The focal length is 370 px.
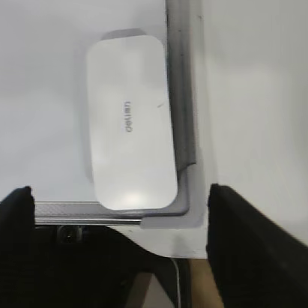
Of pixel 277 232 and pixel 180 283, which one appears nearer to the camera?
pixel 277 232

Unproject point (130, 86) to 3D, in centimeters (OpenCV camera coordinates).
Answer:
(-1.8, -5.2, 28.0)

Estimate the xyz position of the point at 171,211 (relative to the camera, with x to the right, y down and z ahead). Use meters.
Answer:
(0.013, 0.045, 0.295)

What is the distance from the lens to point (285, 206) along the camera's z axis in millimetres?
304

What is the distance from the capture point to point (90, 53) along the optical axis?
292 mm

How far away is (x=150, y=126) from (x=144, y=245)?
104mm

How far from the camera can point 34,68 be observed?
12.79 inches

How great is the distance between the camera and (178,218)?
0.969 ft

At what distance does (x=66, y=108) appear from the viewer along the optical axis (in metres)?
0.319

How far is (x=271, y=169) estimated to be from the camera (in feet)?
1.007

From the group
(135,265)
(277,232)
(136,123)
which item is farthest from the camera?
(135,265)

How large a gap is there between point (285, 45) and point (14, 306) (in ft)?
0.941

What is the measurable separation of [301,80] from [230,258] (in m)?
0.243

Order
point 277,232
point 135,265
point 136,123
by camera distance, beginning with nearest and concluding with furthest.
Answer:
point 277,232 → point 136,123 → point 135,265

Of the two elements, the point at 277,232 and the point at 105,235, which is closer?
the point at 277,232

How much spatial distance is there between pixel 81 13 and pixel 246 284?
29.4 centimetres

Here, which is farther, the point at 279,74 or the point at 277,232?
the point at 279,74

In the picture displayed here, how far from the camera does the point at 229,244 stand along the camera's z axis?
10.2 cm

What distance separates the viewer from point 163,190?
27.5 centimetres

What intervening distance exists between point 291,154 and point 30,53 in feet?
0.791

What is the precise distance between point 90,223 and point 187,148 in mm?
100

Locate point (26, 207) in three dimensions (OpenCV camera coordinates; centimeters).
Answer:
(-3.8, 1.6, 10.8)

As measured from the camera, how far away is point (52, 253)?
328 millimetres
